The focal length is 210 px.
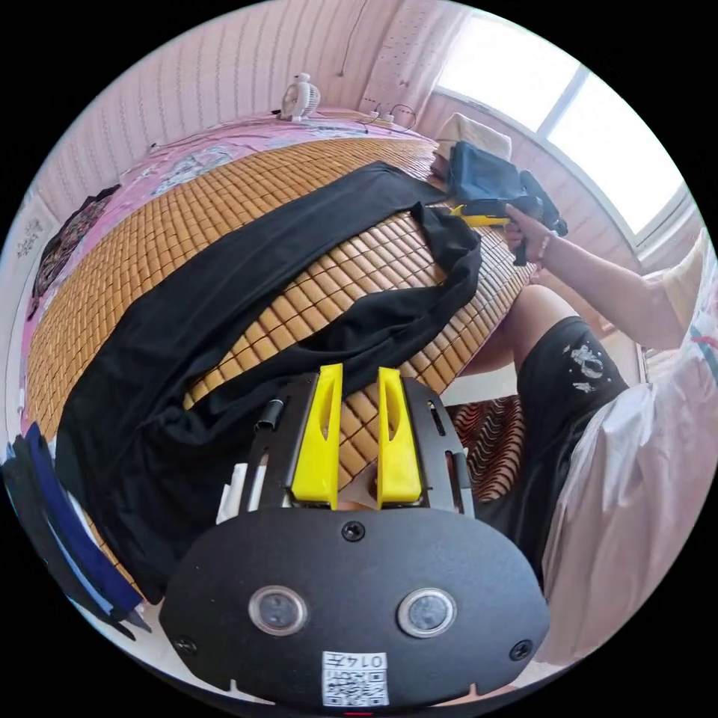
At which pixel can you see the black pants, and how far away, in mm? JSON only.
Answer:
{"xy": [247, 276], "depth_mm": 310}

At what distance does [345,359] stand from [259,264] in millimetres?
234

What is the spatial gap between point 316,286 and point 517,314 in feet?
1.669

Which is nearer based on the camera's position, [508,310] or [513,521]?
[513,521]

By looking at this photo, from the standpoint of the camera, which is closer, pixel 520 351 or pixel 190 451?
pixel 190 451

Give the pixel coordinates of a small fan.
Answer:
(300,93)

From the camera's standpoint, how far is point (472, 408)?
52.1cm

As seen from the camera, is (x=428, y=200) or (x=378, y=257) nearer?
(x=378, y=257)

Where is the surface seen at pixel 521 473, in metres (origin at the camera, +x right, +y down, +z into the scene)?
(0.304, 0.202, 0.298)

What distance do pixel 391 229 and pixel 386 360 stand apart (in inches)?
12.75

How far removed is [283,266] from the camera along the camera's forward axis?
1.082 ft

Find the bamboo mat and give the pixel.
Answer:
(217, 197)

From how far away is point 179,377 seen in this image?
9.66 inches

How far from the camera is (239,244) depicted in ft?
1.082

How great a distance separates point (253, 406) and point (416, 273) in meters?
0.369

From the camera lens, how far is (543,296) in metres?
0.414

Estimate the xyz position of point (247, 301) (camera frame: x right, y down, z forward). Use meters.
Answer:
(-0.181, -0.104, 0.298)

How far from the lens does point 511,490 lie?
0.276m

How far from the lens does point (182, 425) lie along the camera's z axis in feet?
0.729

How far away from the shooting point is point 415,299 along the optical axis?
355 mm
